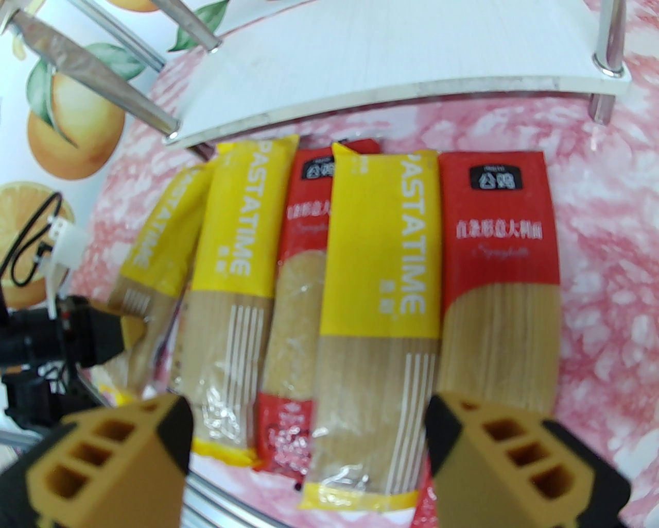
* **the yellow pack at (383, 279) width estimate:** 80 mm.
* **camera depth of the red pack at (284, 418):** 224 mm.
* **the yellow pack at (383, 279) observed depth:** 223 mm.
